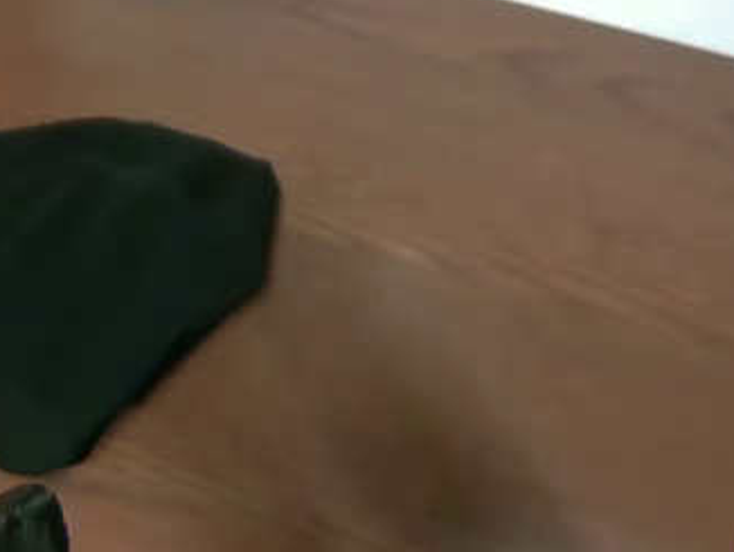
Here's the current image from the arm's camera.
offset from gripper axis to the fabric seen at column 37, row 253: Left: 184 mm / down: 82 mm.
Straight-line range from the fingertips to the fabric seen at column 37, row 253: 323 mm.
